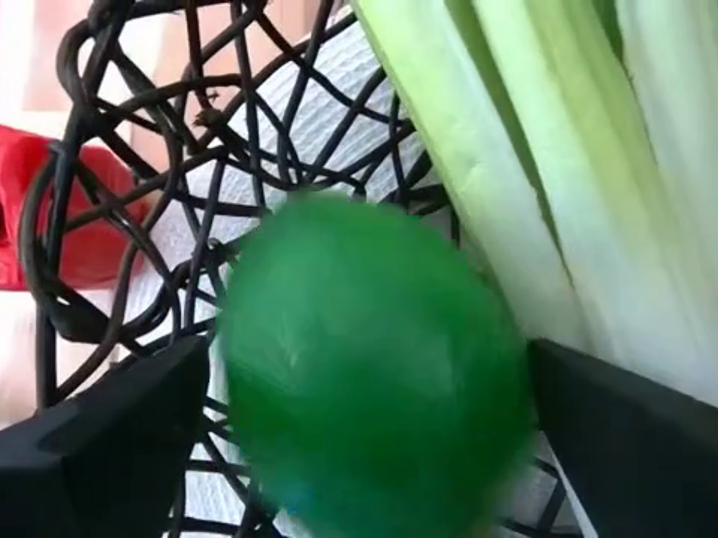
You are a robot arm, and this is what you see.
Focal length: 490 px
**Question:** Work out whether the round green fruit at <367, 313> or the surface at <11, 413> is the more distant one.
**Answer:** The surface at <11, 413> is farther.

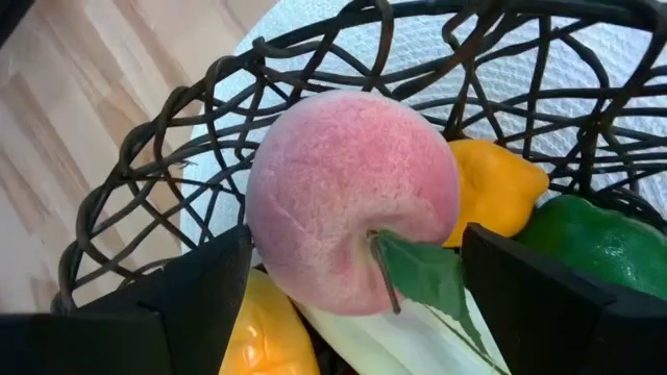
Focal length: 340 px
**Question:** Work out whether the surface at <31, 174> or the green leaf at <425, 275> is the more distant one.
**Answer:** The surface at <31, 174> is farther.

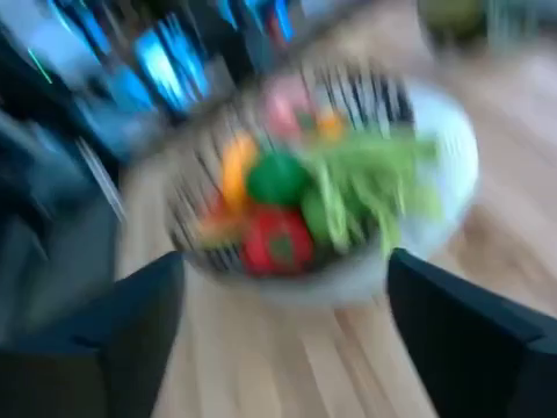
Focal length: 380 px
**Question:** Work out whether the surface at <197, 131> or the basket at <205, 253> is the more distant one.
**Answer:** The surface at <197, 131> is farther.

